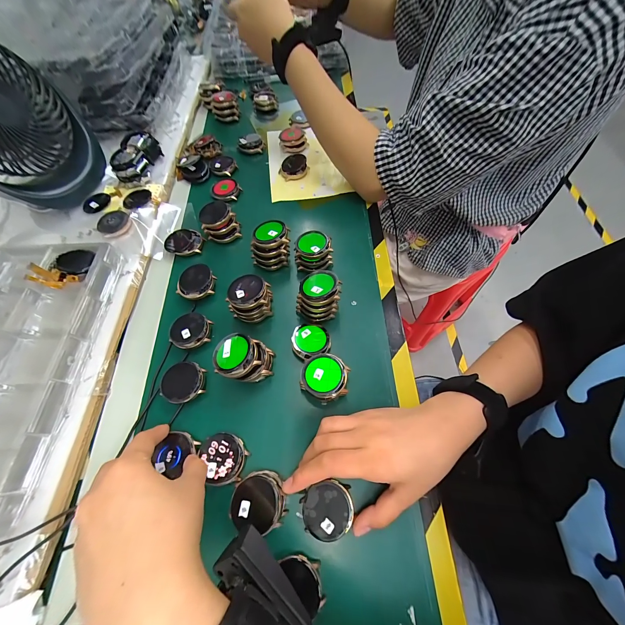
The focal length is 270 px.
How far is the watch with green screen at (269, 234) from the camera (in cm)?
34.1
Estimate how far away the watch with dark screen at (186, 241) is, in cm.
38.6
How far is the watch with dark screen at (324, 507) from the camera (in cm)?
24.3
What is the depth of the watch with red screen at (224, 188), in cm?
43.6
